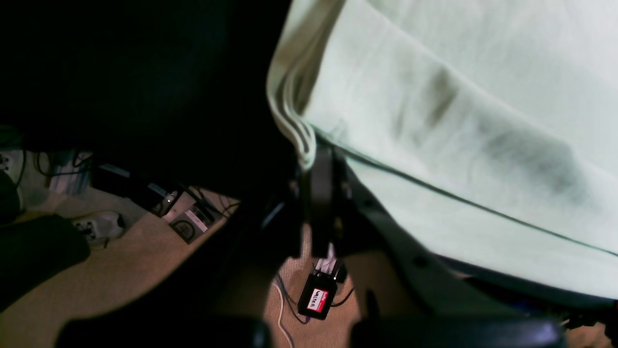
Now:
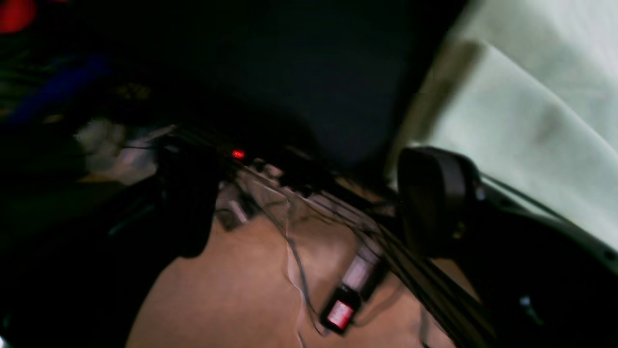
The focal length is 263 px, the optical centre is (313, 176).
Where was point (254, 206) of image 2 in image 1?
[212, 211]
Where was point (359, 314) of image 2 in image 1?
[336, 295]
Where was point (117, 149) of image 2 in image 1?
[46, 179]
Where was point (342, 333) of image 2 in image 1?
[321, 316]
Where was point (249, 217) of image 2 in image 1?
[210, 225]
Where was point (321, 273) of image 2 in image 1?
[295, 266]
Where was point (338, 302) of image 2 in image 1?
[314, 290]
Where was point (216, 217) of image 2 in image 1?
[175, 230]
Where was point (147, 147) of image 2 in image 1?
[79, 170]
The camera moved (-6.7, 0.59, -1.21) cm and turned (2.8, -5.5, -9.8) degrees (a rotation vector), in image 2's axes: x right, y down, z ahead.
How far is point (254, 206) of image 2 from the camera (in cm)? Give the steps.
In image 1: (212, 211)
Lens distortion: small
Without the rotation = (212, 211) rotated by (-2.8, 5.5, 9.8) degrees = (234, 208)
Shift in x = 234 - 254 = -20 px
Pixels from centre = 234 - 313 = -79 px
Depth = (focal length * move right - pixels from centre * move ahead) / shift = (263 * (-6.7) - (-79) * (-1.21)) / (-20) = (-1762.1 - 95.59) / (-20) = -1857.69 / (-20) = 92.9 cm
